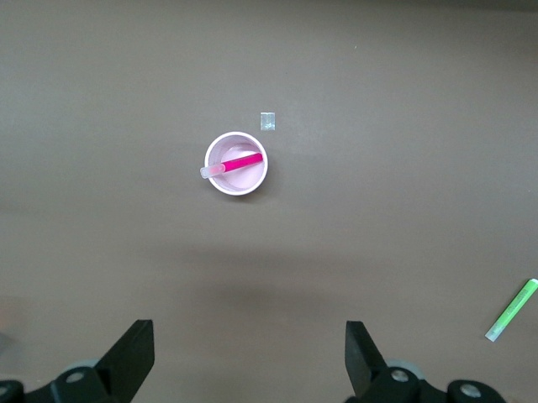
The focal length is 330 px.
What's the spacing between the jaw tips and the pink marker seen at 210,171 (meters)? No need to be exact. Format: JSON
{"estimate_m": 0.32}

